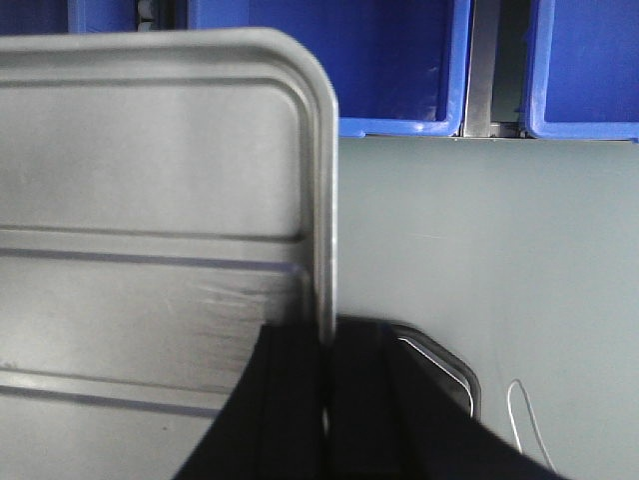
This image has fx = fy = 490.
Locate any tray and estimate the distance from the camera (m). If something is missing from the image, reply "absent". <151, 200>, 0.13 m
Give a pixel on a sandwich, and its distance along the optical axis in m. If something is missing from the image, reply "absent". absent
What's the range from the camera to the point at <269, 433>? 0.08 m
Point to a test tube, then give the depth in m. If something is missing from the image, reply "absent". absent
